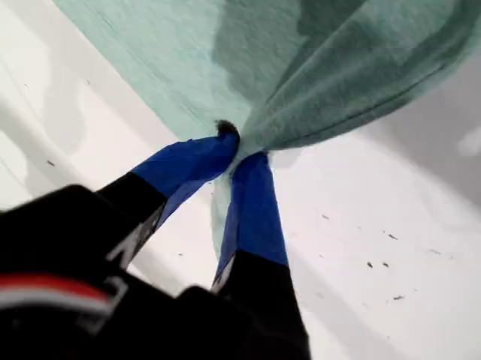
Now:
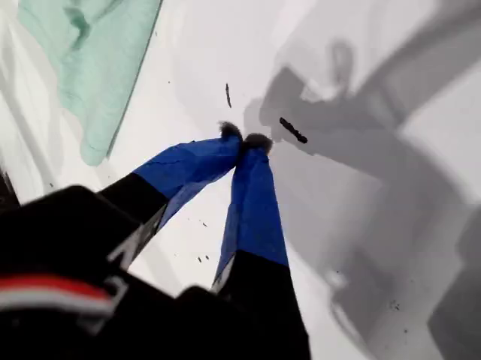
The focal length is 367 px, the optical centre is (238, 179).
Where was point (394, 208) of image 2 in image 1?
out of view
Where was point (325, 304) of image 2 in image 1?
out of view
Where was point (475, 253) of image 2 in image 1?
out of view
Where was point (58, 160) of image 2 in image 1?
[114, 145]
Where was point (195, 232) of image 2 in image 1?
[380, 245]
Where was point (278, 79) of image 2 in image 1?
out of view
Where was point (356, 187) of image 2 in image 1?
out of view
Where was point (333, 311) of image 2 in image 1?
out of view
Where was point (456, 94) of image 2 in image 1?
out of view
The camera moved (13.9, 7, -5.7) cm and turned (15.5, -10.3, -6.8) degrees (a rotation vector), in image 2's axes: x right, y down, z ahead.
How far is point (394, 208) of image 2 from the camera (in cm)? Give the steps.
In image 1: out of view, so can't triangulate
Estimated depth ≈ 13.7 cm
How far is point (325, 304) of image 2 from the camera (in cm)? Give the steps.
In image 1: out of view, so can't triangulate
Estimated depth ≈ 17.3 cm
